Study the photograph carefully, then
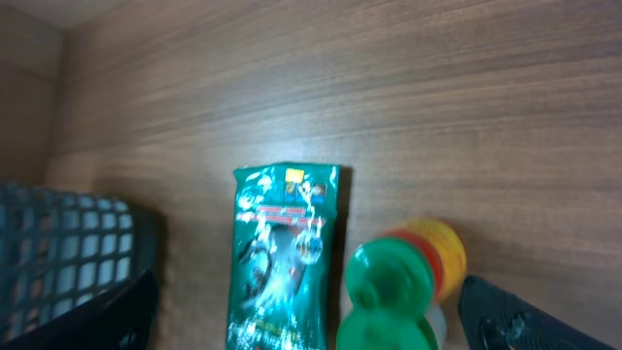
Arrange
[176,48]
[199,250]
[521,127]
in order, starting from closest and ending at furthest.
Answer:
[521,127]
[199,250]
[176,48]

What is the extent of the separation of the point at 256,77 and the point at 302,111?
90 mm

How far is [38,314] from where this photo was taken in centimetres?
31.9

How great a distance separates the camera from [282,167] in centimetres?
34.6

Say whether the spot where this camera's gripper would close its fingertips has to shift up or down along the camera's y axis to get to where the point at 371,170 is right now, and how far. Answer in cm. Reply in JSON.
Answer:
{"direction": "up", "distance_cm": 3.8}

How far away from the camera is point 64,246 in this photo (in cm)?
34.0

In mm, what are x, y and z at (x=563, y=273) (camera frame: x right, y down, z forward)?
(191, 74, 233)

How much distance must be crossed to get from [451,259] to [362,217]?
0.125m

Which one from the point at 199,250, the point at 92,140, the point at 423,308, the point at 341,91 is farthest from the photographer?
the point at 92,140

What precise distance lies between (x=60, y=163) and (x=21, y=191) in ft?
1.202

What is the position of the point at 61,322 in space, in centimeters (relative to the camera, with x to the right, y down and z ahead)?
(-5.0, 3.0, 6.3)

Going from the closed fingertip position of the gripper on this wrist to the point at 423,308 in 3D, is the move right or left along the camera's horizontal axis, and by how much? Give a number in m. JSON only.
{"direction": "right", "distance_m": 0.053}

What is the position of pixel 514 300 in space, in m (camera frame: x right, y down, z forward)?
(0.049, 0.030, 0.074)

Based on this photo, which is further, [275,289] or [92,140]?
[92,140]

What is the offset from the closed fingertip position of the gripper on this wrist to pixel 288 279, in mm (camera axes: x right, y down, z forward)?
(-20, 74, 231)

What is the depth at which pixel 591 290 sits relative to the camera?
22.5 centimetres

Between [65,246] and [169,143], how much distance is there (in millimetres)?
191

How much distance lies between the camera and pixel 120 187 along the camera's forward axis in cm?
52.2

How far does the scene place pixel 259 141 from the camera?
390 millimetres

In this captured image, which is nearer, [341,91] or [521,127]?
[521,127]

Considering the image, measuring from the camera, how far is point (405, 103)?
1.008 feet

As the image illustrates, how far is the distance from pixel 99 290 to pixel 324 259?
0.927 feet

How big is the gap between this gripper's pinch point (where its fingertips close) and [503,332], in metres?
0.051

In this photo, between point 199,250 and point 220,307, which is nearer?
point 220,307

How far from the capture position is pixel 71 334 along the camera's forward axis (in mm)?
62

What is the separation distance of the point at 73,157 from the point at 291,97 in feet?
1.649

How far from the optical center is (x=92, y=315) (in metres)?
0.067
